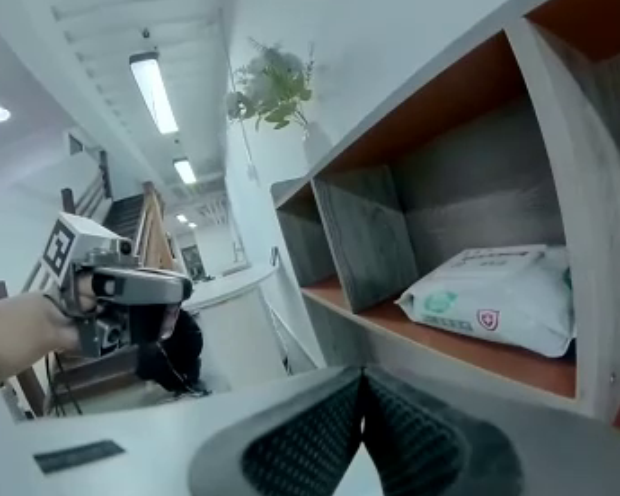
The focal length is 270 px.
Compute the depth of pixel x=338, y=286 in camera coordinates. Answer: roughly 572 millimeters
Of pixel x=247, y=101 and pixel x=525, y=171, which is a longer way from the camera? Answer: pixel x=247, y=101
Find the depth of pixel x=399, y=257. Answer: roughly 408 millimeters
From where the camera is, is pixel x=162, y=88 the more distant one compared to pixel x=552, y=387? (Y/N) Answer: Y
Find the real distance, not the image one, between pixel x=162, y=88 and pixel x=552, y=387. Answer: roughly 2510 millimeters
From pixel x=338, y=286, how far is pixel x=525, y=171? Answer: roughly 425 millimeters
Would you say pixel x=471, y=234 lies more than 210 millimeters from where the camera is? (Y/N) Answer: Y
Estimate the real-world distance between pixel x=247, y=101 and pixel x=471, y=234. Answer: roughly 485 millimeters
